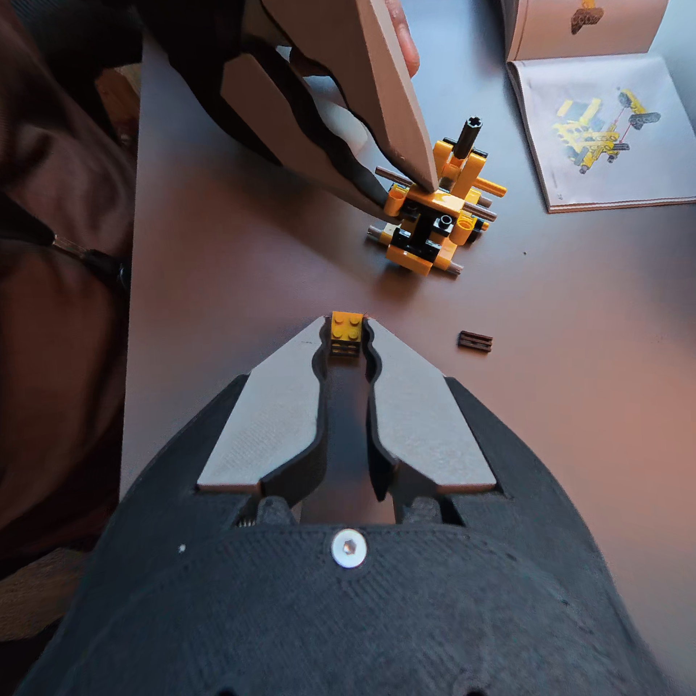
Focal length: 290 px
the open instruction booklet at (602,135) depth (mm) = 185
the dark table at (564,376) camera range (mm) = 149
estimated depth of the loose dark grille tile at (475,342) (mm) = 151
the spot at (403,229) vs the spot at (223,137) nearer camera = spot at (403,229)
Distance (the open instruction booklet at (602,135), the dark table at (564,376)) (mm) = 162
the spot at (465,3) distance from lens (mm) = 218
